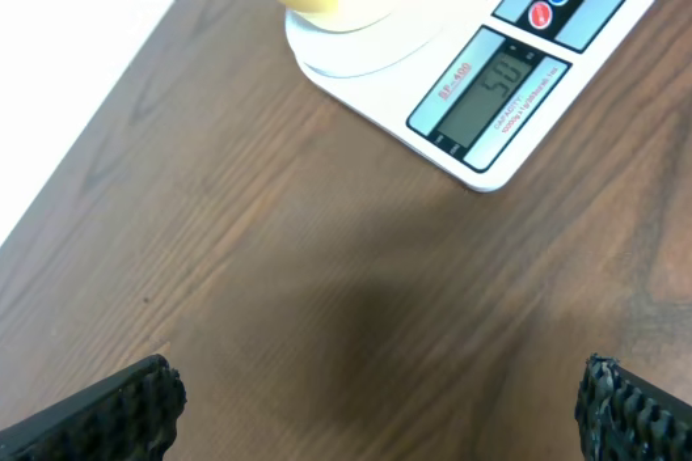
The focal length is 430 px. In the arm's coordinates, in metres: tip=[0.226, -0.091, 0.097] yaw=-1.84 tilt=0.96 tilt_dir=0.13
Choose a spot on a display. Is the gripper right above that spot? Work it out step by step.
Display: pixel (492, 92)
Spot straight below the gripper: (503, 402)
Gap right in the picture: about 0.015 m (as if seen from straight overhead; perspective puts the point's pixel left of the landing spot)
Gap up in the picture: about 0.147 m
Picture right, in the arm's axes = (cos(yaw), sin(yaw)) = (cos(-1.84), sin(-1.84)) = (-0.266, -0.964)
Picture up, in the arm's axes = (-sin(yaw), cos(yaw)) = (0.964, -0.266)
Move = gap right * picture right + gap up * picture up = 0.015 * (-0.266, -0.964) + 0.147 * (0.964, -0.266) = (0.138, -0.054) m
Target = tip + move = (0.226, -0.091) + (0.138, -0.054) = (0.364, -0.145) m
Distance to move = sqrt(0.138^2 + (-0.054)^2) = 0.148 m
Lined up (within 0.02 m)? 0.148 >= 0.02, so no
